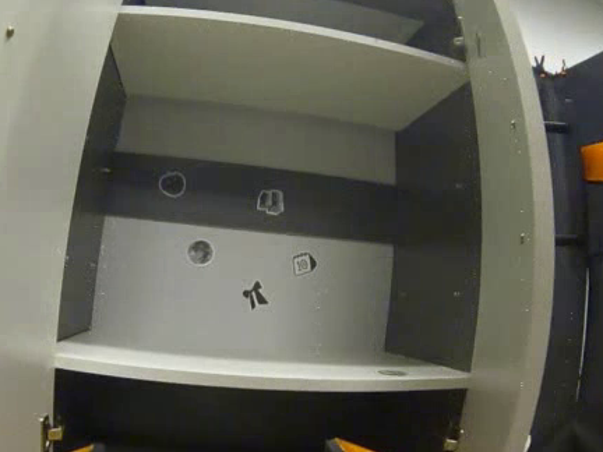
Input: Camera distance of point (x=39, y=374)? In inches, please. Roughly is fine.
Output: 12 inches.
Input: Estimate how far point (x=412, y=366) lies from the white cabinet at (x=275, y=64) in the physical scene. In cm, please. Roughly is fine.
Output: 48 centimetres.
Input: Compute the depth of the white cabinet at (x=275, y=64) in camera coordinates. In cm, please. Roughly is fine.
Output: 57 centimetres.
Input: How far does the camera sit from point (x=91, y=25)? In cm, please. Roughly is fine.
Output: 35 centimetres.
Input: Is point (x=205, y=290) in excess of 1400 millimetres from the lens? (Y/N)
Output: N.
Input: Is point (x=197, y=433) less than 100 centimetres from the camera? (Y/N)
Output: Y.
